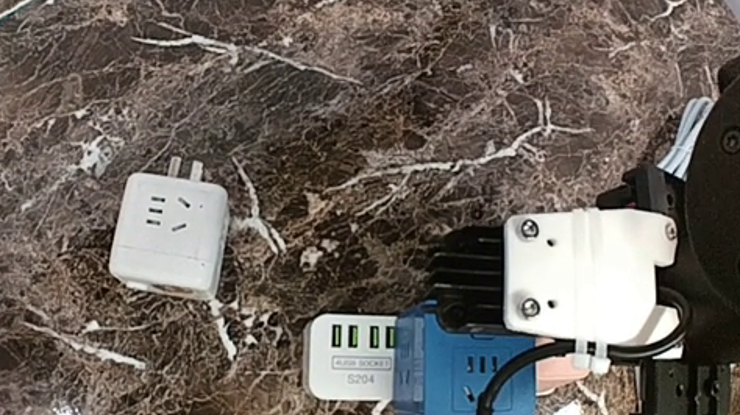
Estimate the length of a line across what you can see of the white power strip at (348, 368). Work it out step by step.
Actual span ≈ 4.8 cm
Edge pixels: (348, 400), (350, 316)
Span in pixels = sqrt((350 - 348)^2 + (400 - 316)^2) = 84 px
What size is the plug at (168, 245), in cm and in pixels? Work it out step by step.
Actual span ≈ 6.1 cm
Edge pixels: (160, 292), (180, 178)
Span in pixels = sqrt((180 - 160)^2 + (292 - 178)^2) = 116 px
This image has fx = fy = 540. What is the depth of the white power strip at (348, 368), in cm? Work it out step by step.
Depth = focal length * actual span / span in pixels = 540 * 4.8 / 84 = 30.9 cm
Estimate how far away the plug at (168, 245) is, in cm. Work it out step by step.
Depth = focal length * actual span / span in pixels = 540 * 6.1 / 116 = 28.4 cm
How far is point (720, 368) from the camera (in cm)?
18.0
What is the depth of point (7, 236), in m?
0.306
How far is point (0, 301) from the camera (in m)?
0.295
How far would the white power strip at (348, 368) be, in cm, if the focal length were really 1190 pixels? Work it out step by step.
Depth = focal length * actual span / span in pixels = 1190 * 4.8 / 84 = 68.0 cm
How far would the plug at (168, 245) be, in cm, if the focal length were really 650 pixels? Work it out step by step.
Depth = focal length * actual span / span in pixels = 650 * 6.1 / 116 = 34.2 cm
